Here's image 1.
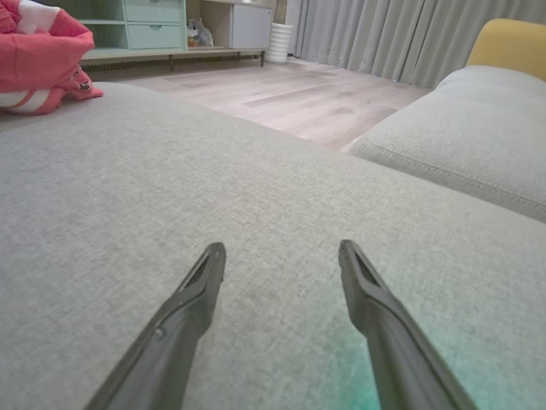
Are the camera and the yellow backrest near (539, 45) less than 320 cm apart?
yes
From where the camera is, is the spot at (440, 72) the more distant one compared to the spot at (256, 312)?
yes
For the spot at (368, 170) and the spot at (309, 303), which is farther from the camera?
the spot at (368, 170)
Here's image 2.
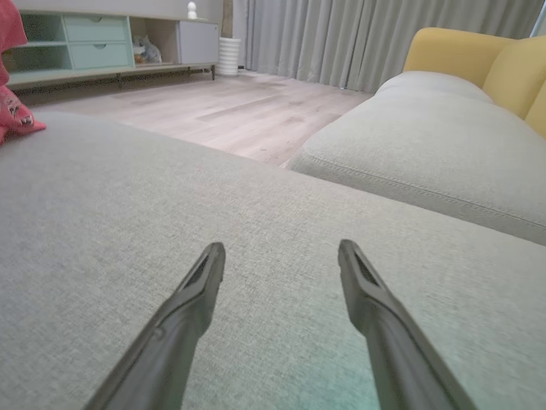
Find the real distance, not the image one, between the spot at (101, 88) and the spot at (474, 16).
around 336.7 cm
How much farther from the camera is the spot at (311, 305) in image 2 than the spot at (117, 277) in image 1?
3.1 cm
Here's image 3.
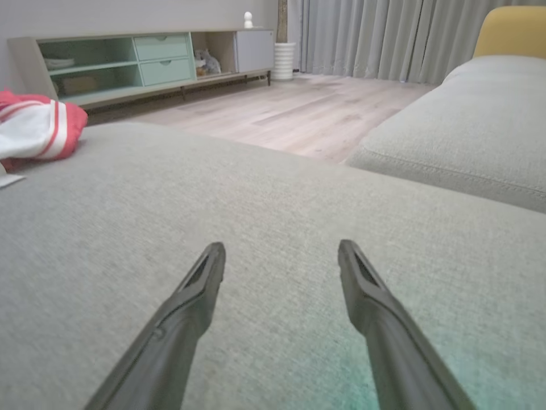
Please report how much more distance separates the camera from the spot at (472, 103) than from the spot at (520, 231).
around 39.3 cm
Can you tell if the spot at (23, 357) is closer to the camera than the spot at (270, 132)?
yes
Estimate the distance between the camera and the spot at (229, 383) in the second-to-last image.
around 10.6 cm
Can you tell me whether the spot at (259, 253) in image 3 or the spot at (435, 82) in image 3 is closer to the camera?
the spot at (259, 253) in image 3
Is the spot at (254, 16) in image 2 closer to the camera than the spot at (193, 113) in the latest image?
no
